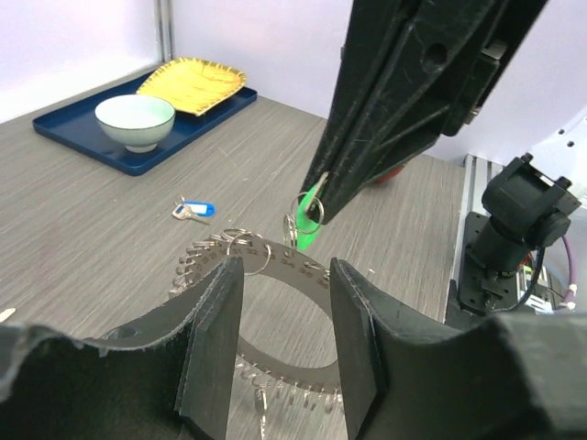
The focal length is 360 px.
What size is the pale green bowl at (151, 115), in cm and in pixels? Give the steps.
Physical span ≈ 9.7 cm
Opposite edges: (99, 123), (172, 123)
Apparent span = 172 - 99 = 73 px
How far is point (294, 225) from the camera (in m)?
0.169
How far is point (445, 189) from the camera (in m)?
0.615
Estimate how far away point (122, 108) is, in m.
0.550
